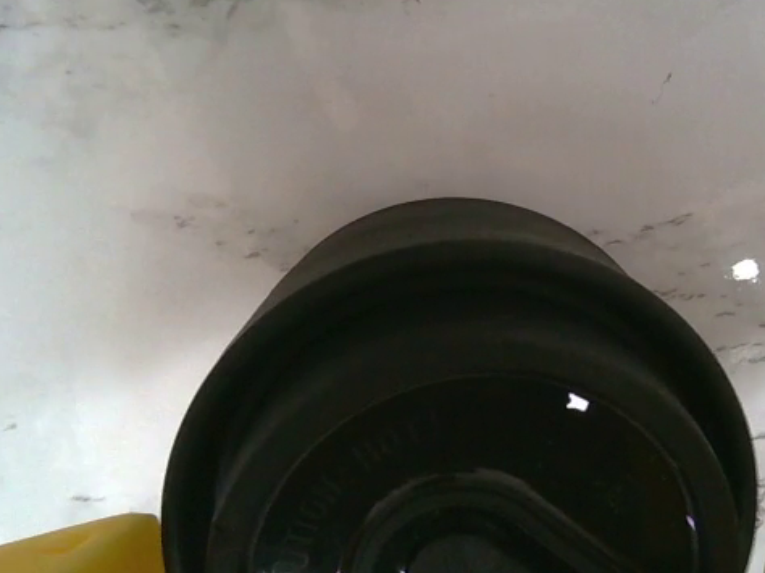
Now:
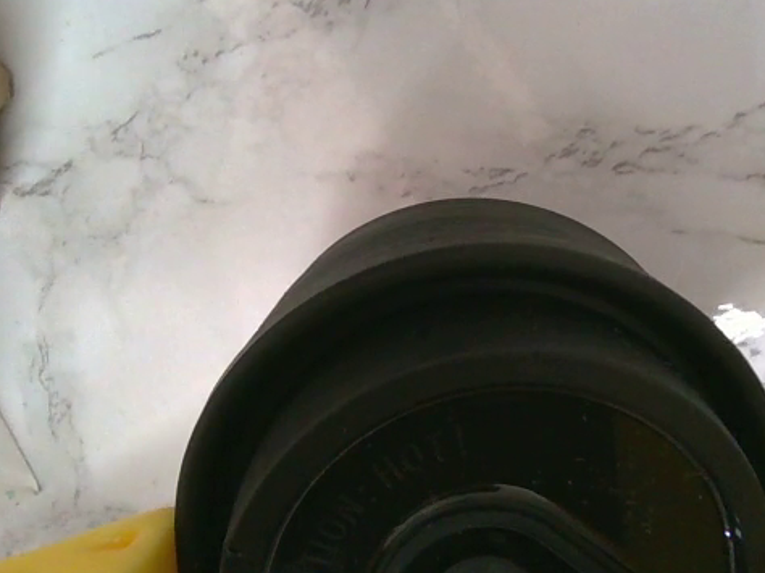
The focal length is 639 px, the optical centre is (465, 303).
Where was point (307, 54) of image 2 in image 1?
[137, 57]
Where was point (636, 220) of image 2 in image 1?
hidden
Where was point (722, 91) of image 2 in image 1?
[634, 199]
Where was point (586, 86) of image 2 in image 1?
[490, 167]
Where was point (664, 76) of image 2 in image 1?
[576, 172]
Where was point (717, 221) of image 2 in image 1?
hidden
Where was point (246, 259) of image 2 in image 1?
[13, 304]
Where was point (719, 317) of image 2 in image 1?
hidden
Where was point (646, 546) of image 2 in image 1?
moved
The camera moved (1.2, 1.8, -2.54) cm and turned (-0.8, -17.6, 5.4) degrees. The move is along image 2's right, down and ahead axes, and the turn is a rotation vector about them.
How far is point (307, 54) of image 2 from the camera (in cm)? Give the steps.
In image 1: (137, 57)
Lens distortion: small
Corrected for the turn = (137, 57) rotated by (0.8, 17.6, -5.4) degrees = (337, 93)
Disparity in y = 93 - 54 = 39 px
Pixels from centre = 93 - 303 = -210 px
Depth = (focal length · move down - pixels from centre · move ahead) / disparity = (639 · 1.8 - (-210) · (-2.54)) / 39 = (1150.2 - 533.4) / 39 = 616.8 / 39 = 15.8 cm
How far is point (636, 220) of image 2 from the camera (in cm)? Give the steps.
In image 1: hidden, so can't triangulate
Estimated depth ≈ 14.7 cm
